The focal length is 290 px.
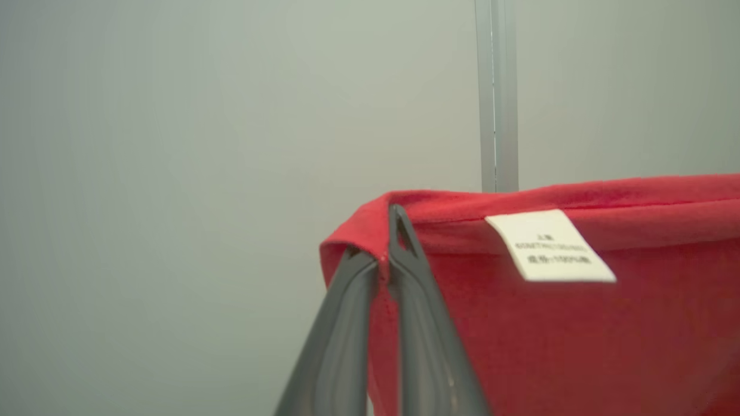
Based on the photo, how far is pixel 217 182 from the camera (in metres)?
0.416

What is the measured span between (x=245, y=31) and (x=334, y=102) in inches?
5.85

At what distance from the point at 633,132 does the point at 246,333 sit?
2.646 ft

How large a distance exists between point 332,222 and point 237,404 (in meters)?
0.349

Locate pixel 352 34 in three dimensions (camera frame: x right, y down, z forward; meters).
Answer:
(-0.026, -0.253, 0.413)

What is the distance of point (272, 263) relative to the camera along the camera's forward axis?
1.509ft

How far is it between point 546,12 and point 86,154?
729mm

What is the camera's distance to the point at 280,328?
0.482 m

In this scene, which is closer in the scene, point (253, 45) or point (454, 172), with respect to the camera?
point (253, 45)

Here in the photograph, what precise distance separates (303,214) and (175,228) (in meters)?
0.181

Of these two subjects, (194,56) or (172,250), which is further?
(172,250)

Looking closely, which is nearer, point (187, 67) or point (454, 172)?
point (187, 67)

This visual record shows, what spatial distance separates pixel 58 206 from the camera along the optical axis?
37.6 centimetres

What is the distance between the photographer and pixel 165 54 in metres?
0.365

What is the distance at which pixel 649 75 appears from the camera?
0.531 m

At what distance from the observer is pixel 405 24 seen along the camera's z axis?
42.7 centimetres

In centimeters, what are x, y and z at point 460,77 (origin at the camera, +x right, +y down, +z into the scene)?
(14.7, -21.3, 46.3)

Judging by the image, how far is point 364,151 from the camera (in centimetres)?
45.7

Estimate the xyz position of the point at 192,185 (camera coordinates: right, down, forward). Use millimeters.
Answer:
(-252, -32, 409)

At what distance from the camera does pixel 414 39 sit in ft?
1.425

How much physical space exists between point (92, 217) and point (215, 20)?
1.038 feet
